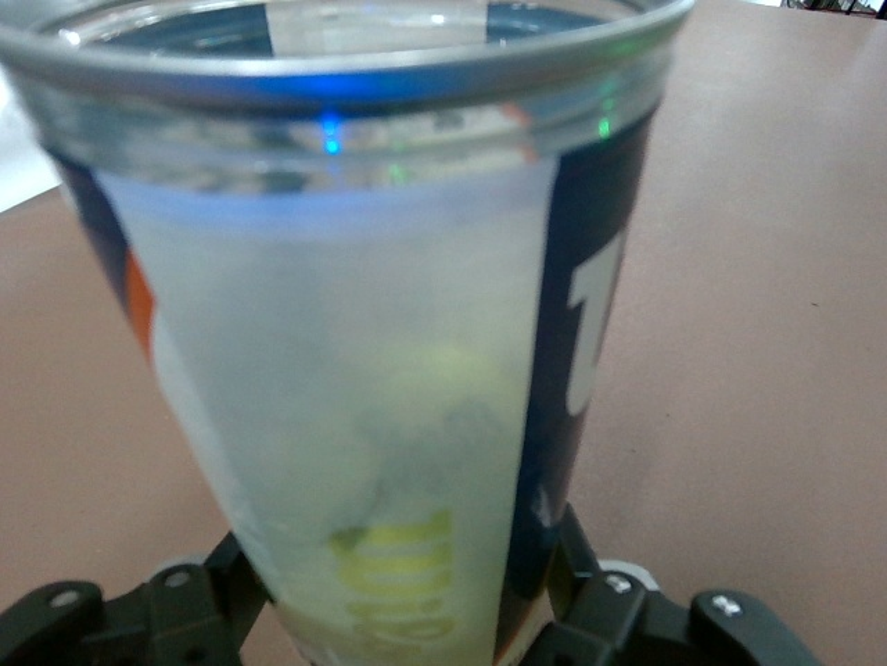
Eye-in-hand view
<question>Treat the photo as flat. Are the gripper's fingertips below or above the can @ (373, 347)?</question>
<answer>In the photo, the gripper's fingertips are below the can @ (373, 347).</answer>
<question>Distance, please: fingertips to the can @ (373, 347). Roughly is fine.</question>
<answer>I estimate 12 centimetres.</answer>
